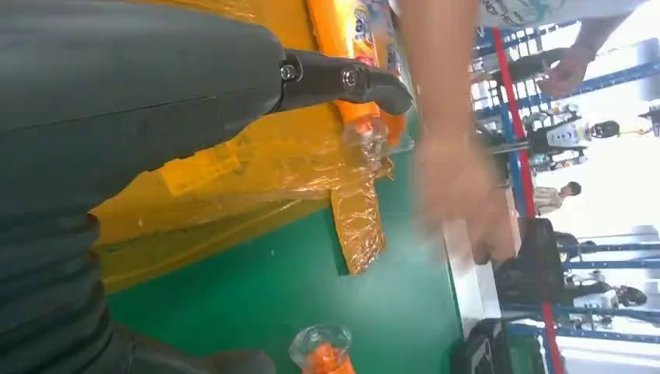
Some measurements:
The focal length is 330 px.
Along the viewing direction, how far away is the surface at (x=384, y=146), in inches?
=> 20.3 inches.
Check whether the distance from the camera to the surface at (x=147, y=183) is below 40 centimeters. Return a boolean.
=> True
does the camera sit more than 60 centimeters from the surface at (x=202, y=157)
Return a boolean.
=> False
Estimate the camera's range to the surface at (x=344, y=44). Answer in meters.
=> 0.412 meters.
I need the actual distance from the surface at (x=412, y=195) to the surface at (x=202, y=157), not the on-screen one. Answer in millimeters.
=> 467 millimeters.
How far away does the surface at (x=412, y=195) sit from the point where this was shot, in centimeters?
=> 66.1 centimeters.
